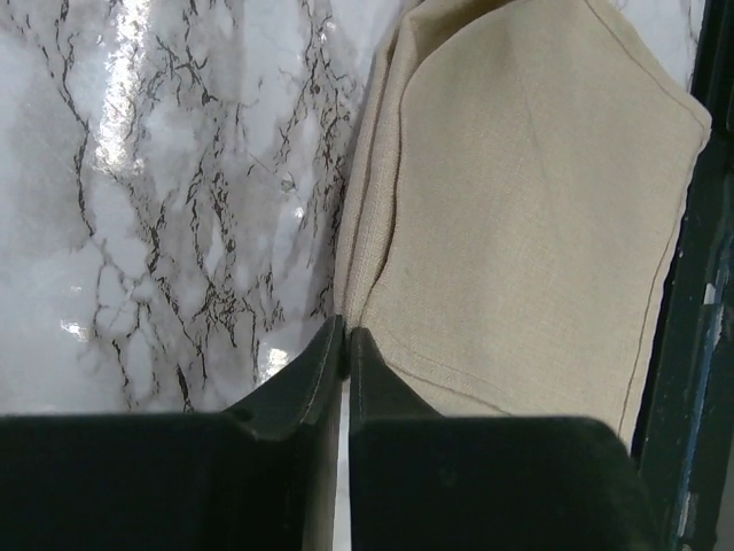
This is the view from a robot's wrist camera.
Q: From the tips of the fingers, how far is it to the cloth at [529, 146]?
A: Estimated at 0.156 meters.
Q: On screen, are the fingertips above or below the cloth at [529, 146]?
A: In the shot, the fingertips are below the cloth at [529, 146].
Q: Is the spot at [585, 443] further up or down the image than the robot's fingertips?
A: In the image, the spot at [585, 443] appears further down.
